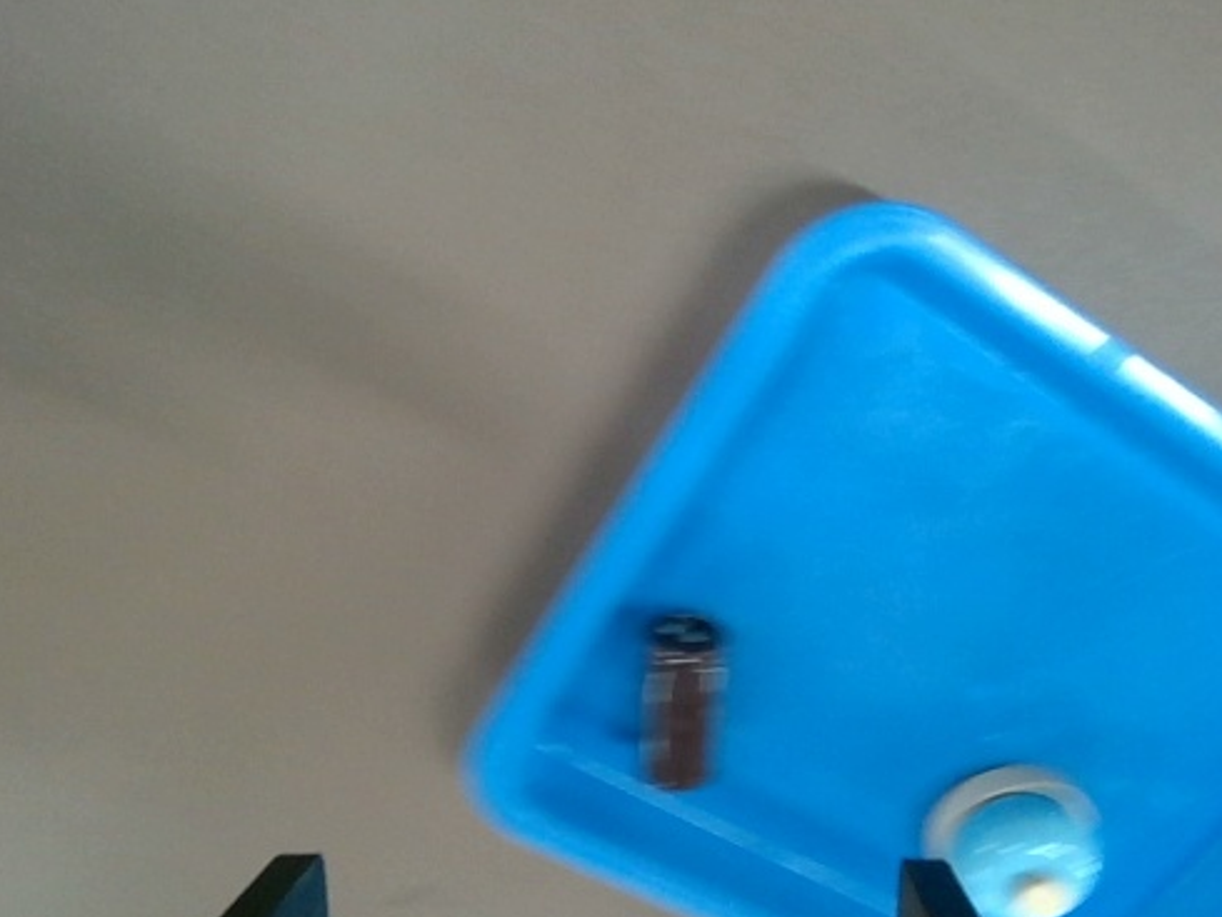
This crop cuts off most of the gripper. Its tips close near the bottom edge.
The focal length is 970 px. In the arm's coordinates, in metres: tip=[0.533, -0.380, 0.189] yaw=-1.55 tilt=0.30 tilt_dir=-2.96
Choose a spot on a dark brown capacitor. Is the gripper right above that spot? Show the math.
Dark brown capacitor: pixel (683, 683)
Where the gripper would land: (612, 546)
Error right in the image ~ 0.022 m
Error up in the image ~ -0.054 m
Image right, in the arm's axes = (cos(yaw), sin(yaw)) = (cos(-1.55), sin(-1.55)) = (0.021, -1.000)
Image up, in the arm's axes = (-sin(yaw), cos(yaw)) = (1.000, 0.021)
Move = error right * image right + error up * image up = 0.022 * (0.021, -1.000) + (-0.054) * (1.000, 0.021) = (-0.054, -0.023) m
Goal = tip + move = (0.533, -0.380) + (-0.054, -0.023) = (0.479, -0.403) m
Length of the move = sqrt((-0.054)**2 + (-0.023)**2) = 0.059 m
Lined up (within 0.02 m)? 0.059 >= 0.02, so no
